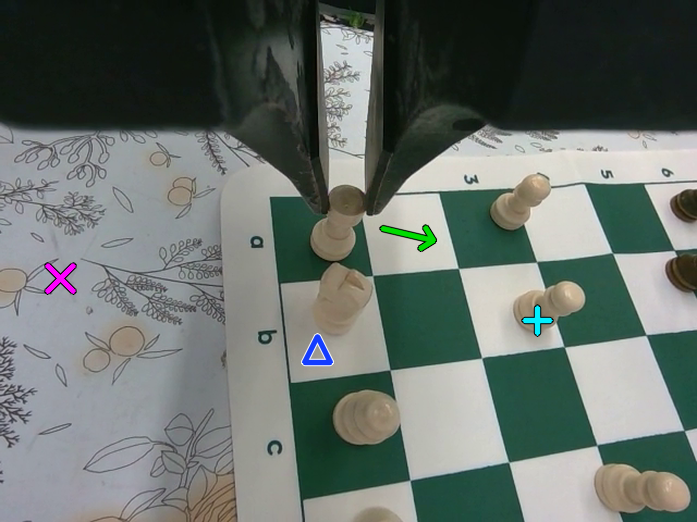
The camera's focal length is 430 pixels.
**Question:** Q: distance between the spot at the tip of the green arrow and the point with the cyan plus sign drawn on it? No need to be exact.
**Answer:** 5 cm

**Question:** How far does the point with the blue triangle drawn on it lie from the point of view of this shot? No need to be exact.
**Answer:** 16 cm

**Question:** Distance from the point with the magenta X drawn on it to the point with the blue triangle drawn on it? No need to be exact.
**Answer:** 10 cm

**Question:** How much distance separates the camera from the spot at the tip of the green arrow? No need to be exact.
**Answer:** 18 cm

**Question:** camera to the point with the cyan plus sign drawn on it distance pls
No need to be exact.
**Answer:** 17 cm

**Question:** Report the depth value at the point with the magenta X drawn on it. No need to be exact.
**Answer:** 15 cm

